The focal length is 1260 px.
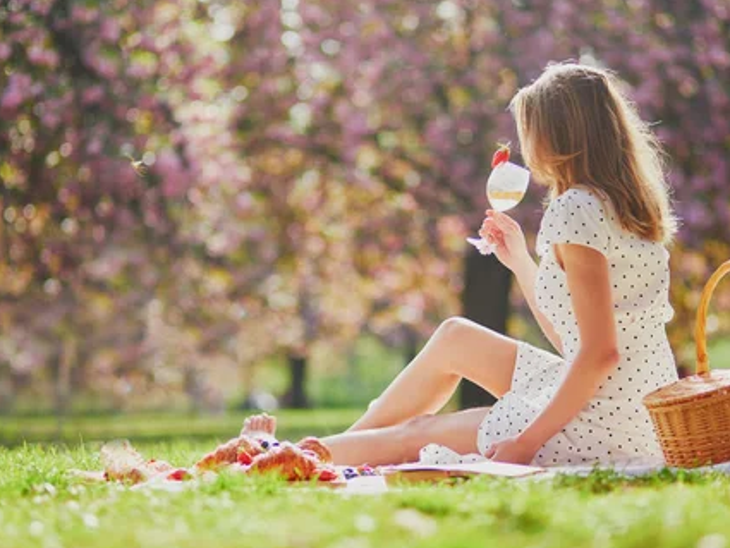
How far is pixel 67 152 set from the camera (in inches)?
379

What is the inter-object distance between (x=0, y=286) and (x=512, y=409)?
12968mm

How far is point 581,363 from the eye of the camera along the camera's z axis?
4144 mm

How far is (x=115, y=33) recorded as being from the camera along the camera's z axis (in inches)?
371

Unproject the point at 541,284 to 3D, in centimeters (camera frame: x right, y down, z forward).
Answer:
(64, 4, 451)

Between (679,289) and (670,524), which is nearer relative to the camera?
(670,524)

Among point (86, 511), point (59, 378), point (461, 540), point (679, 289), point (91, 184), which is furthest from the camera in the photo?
point (59, 378)

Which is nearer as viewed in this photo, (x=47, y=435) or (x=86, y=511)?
(x=86, y=511)

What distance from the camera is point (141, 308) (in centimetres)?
1957

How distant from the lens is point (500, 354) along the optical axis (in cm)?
480

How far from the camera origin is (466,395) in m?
10.9

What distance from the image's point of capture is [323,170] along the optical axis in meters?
12.1

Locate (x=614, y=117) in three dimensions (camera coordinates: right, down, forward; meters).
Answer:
(0.87, -0.54, 4.37)

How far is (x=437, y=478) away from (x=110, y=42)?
6.30 m

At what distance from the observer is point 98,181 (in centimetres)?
978

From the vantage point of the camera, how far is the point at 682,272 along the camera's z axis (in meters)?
12.1

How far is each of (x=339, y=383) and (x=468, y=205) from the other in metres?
27.5

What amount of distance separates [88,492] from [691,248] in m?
8.04

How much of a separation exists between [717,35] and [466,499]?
27.8 feet

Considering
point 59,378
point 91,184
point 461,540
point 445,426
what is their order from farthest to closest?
point 59,378
point 91,184
point 445,426
point 461,540

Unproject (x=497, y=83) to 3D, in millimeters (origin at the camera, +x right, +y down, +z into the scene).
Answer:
(1129, -1627, 10708)

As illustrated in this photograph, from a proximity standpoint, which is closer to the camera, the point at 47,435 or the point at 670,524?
the point at 670,524

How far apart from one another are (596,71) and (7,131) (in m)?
5.62
